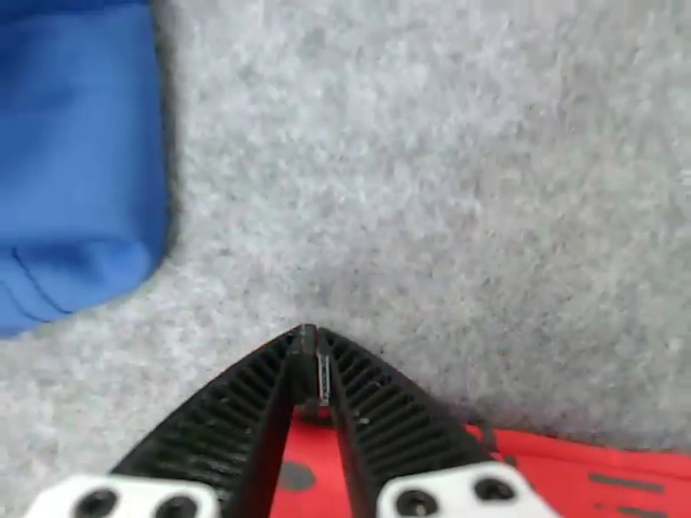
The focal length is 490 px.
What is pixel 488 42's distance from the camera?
11.3 centimetres

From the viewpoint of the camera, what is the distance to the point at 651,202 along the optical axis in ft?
0.398

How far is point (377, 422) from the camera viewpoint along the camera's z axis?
93 mm

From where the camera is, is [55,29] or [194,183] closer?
[55,29]

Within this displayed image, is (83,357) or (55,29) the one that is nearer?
(55,29)

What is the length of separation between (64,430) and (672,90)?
6.85 inches

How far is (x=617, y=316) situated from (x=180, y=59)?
0.124 meters

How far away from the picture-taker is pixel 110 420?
0.129 metres

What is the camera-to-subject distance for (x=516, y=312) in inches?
4.96

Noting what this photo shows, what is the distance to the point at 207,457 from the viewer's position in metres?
0.085

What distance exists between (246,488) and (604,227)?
0.334 feet

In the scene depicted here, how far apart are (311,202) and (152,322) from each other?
5.0 cm

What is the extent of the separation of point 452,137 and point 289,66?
41 millimetres

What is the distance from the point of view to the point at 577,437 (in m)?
0.134

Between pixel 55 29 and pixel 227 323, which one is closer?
pixel 55 29

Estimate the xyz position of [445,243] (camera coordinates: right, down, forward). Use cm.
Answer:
(2.8, -0.3, 12.2)

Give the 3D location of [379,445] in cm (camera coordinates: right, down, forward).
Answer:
(0.8, 3.4, 8.8)

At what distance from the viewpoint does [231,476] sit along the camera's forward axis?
80 millimetres

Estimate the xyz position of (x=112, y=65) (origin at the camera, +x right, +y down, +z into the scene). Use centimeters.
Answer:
(-4.4, -3.8, 9.8)

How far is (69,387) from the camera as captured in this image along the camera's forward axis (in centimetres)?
12.7
